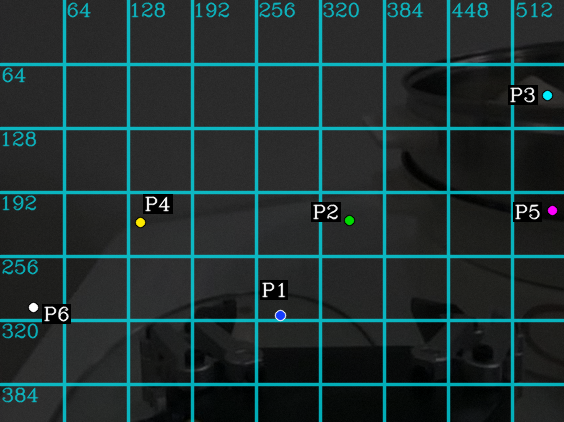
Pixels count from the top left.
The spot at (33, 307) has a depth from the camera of 808 mm.
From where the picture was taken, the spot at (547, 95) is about 395 mm away.
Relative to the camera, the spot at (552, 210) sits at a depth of 262 mm.
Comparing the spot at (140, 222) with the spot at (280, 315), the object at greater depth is the spot at (140, 222).
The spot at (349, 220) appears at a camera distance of 625 mm.
